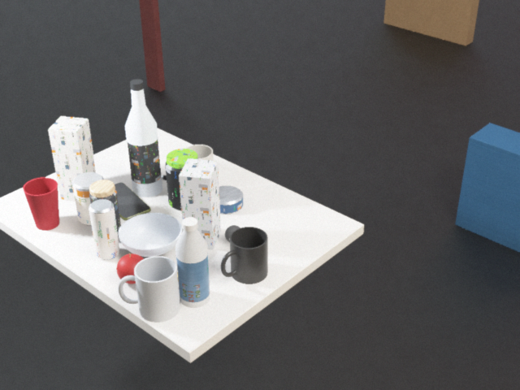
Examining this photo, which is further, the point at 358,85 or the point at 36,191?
the point at 358,85

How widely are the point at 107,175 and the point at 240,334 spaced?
794 mm

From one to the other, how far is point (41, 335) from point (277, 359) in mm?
790

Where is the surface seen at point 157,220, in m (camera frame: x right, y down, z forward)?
(-0.242, 0.060, 1.769)

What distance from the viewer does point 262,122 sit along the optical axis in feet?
12.385

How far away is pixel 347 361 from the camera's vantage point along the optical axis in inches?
94.04

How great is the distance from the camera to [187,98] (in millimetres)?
4009

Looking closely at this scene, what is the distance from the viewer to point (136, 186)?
6.219 ft

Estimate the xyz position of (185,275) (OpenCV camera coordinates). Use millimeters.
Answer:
(-149, 162, 1511)

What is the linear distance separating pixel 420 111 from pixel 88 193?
2.477m

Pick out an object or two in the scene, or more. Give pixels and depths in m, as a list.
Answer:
- can (230, 199): 1.832 m
- mug (154, 294): 1.478 m

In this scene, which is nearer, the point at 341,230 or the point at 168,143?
the point at 341,230

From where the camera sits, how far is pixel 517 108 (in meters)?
3.885

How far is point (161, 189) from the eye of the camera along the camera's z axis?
1.927 m

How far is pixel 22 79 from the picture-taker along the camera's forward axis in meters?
4.235

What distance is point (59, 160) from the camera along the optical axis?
183.3 centimetres

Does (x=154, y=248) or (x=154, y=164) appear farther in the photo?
(x=154, y=164)

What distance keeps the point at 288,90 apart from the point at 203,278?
2.679 metres
